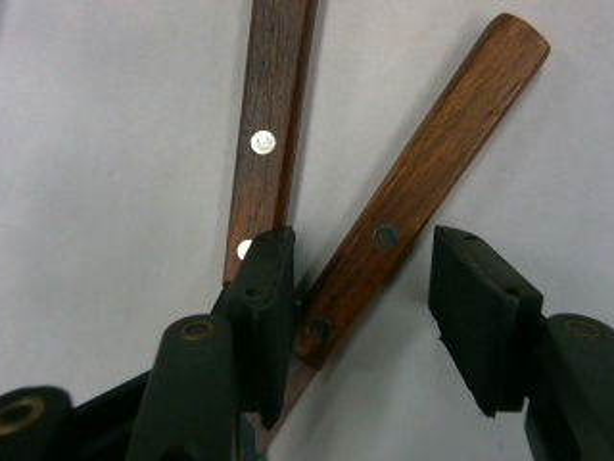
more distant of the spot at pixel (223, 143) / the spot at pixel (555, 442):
The spot at pixel (223, 143)
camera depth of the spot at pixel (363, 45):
10.8 cm
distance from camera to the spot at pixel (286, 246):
9.2 cm
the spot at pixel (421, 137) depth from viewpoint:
9.9 cm
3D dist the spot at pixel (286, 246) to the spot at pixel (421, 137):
4.2 cm
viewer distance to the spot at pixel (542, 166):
10.5 cm
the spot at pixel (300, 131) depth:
11.0 cm
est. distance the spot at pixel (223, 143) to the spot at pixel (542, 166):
8.4 cm
